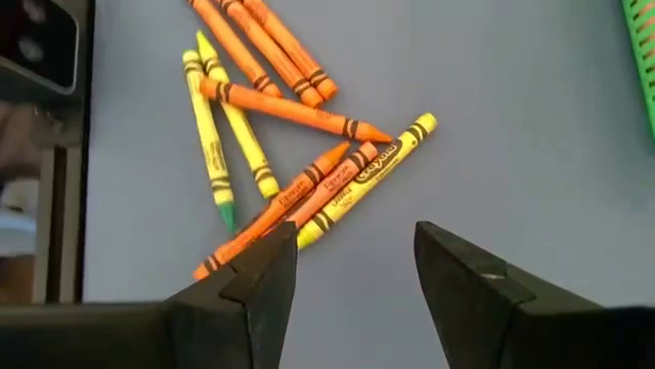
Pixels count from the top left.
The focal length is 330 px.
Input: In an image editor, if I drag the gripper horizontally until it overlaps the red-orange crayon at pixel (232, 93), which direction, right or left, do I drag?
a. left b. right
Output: a
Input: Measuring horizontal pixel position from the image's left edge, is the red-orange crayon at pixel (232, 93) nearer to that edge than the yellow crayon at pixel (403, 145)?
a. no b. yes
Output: b
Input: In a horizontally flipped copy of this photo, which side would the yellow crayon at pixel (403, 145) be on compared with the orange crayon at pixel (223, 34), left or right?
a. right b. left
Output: b
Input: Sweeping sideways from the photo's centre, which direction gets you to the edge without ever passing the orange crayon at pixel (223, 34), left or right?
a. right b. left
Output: a
